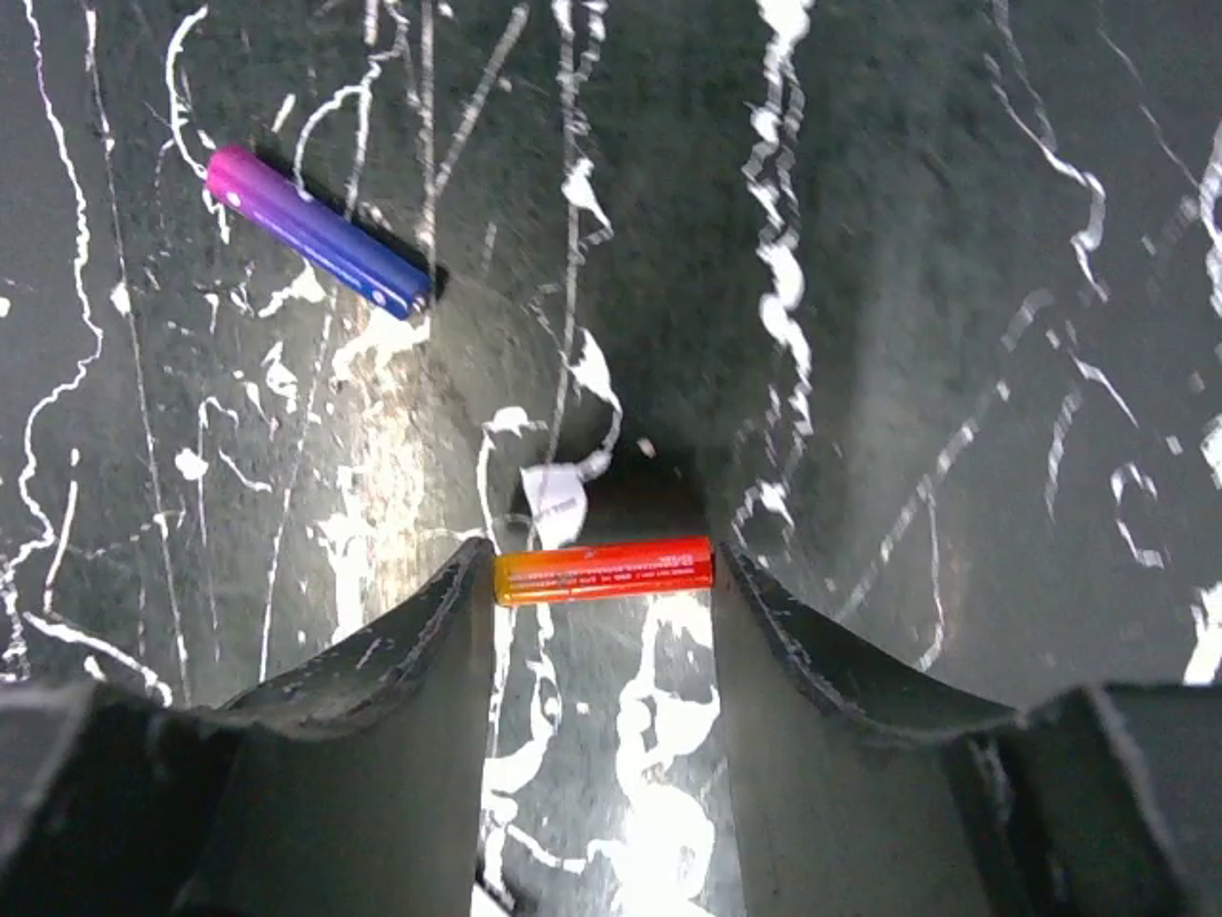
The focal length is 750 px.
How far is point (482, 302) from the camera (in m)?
0.147
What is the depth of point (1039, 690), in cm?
16.7
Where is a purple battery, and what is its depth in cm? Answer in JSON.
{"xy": [243, 182], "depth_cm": 13.3}
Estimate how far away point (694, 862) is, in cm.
18.9
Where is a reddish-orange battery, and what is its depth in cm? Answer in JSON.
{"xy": [673, 564], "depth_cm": 14.6}
